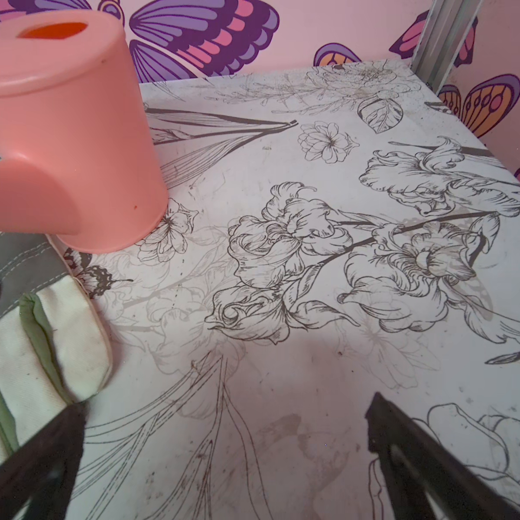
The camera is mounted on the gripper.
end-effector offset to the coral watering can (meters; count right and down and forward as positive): [-0.08, -0.10, 0.09]
